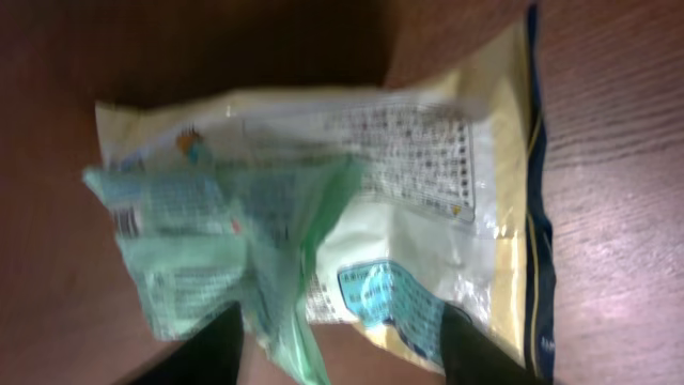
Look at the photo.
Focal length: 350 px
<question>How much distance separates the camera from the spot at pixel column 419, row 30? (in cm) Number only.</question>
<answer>16</answer>
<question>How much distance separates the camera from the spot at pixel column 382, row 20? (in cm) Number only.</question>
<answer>16</answer>
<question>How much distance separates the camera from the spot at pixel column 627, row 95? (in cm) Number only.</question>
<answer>15</answer>
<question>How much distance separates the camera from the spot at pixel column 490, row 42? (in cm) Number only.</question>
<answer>16</answer>
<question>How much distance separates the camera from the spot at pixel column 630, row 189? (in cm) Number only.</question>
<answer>17</answer>
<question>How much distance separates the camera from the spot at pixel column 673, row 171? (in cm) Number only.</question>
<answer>16</answer>
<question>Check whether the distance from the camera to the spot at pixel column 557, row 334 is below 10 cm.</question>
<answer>No.</answer>
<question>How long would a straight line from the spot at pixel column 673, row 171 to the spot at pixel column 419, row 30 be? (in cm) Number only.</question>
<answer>14</answer>
